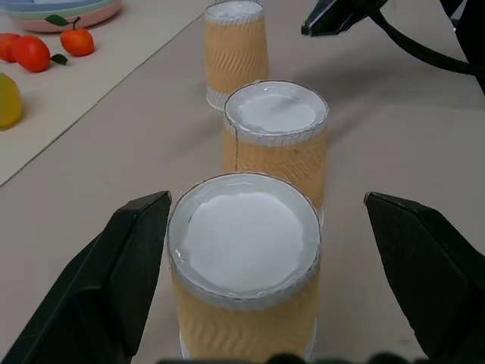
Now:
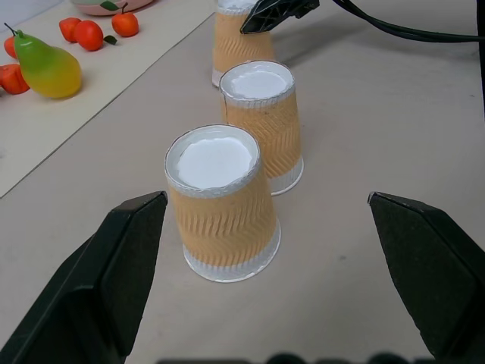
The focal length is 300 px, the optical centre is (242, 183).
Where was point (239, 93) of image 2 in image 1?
[254, 125]
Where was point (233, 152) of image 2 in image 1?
[273, 217]
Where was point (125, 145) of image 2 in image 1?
[84, 190]
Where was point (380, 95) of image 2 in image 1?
[386, 121]
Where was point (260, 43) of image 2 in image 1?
[250, 62]
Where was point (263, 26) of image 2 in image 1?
moved
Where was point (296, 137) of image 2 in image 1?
[322, 178]
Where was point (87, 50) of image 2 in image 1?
[29, 71]
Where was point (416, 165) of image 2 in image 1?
[452, 203]
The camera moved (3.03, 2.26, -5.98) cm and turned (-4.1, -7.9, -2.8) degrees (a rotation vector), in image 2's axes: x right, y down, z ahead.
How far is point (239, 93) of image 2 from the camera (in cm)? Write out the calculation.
Same point in image 1: (254, 125)
Lens distortion: small
Corrected for the turn = (254, 125) rotated by (4.1, 7.9, 2.8) degrees = (300, 103)
Shift in x = 300 - 239 = 61 px
Pixels from centre = 300 - 242 = 58 px
Depth = (focal length * move right - pixels from centre * move ahead) / shift = (300 * 3.03 - 58 * (-5.98)) / 61 = (909 - (-346.84)) / 61 = 1255.84 / 61 = 20.6 cm
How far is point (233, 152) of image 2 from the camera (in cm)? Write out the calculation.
Same point in image 1: (273, 217)
Lens distortion: small
Corrected for the turn = (273, 217) rotated by (4.1, 7.9, 2.8) degrees = (314, 198)
Shift in x = 314 - 233 = 81 px
Pixels from centre = 314 - 242 = 72 px
Depth = (focal length * move right - pixels from centre * move ahead) / shift = (300 * 3.03 - 72 * (-5.98)) / 81 = (909 - (-430.56)) / 81 = 1339.56 / 81 = 16.5 cm
